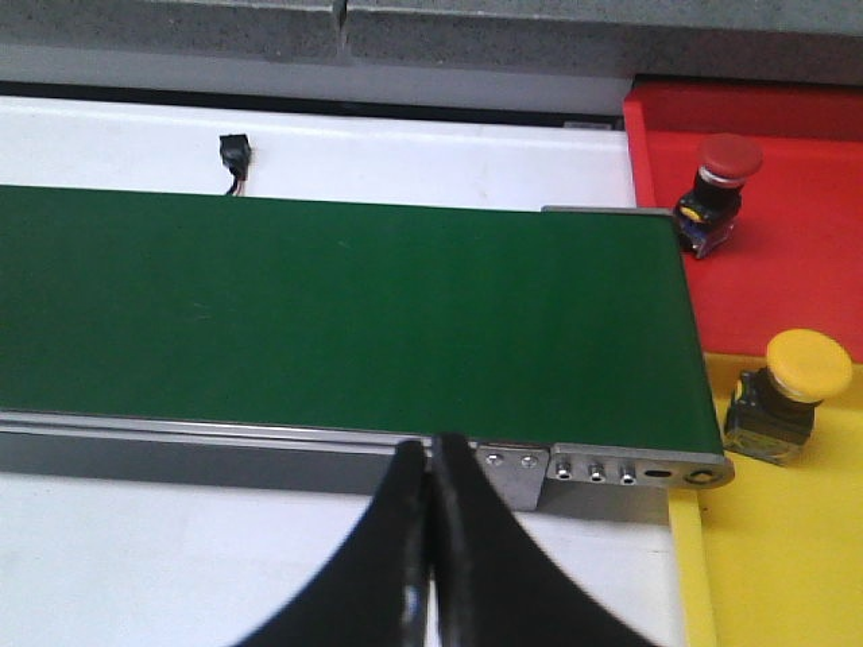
If the left half of the photo were blacked out, could you still see the part of the yellow tray near (769, 542)? yes
Which side of centre would the yellow tray near (769, 542) appear on in a copy of this photo wrongly mirrored left-to-right once, right or left? left
